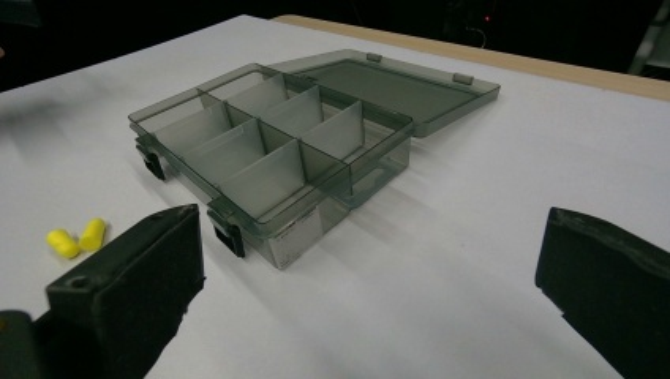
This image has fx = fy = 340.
The camera sees the box at (277, 150) at a depth of 22.2 centimetres.
Between pixel (659, 160) and pixel (558, 90), the one lying at greater depth is pixel (558, 90).
A string stretched from the box at (277, 150) to pixel (558, 90) would measure 27.4 centimetres.
Measured point to point, pixel (455, 131) and pixel (414, 168) are 5.9 centimetres apart.
Along the viewing axis, pixel (588, 116) lies beyond pixel (452, 199) by 5.2 centimetres.
The 3D distance between pixel (588, 116) and pixel (452, 199) comes to 15.5 centimetres.
